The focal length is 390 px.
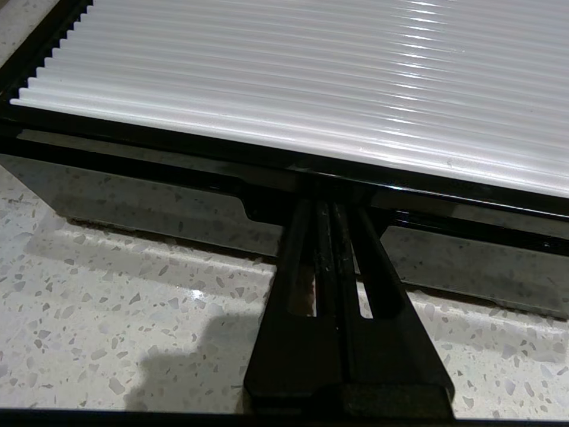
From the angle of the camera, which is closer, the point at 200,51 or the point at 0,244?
the point at 200,51

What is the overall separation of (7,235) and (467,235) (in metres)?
0.185

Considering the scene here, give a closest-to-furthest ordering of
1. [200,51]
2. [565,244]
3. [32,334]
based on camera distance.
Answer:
[565,244] → [200,51] → [32,334]

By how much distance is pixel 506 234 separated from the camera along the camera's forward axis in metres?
0.108

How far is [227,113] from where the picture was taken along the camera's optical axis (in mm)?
112

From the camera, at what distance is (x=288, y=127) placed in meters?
0.108

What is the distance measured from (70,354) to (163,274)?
0.044 metres

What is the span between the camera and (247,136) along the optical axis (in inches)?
4.20

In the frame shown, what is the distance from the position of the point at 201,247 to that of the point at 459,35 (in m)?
0.126

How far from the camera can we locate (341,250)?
92 mm

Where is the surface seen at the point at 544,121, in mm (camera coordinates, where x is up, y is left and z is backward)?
(27, -77, -111)

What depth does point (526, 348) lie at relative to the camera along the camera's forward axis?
5.63 inches

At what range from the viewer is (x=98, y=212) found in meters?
0.146

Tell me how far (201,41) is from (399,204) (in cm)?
8.4

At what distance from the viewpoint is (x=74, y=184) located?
130mm

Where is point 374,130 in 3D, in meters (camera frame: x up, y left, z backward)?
(0.023, -0.026, -0.107)

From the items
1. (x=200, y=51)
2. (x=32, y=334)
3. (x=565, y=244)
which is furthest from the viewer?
(x=32, y=334)

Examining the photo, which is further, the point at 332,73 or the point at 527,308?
the point at 527,308

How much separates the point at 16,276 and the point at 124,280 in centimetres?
4.5

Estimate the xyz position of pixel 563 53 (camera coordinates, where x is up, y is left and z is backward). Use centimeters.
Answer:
(5.4, -9.4, -12.6)

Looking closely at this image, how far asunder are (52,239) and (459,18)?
0.185 m

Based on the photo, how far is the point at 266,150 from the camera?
10.4 cm

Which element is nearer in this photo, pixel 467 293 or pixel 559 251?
pixel 559 251
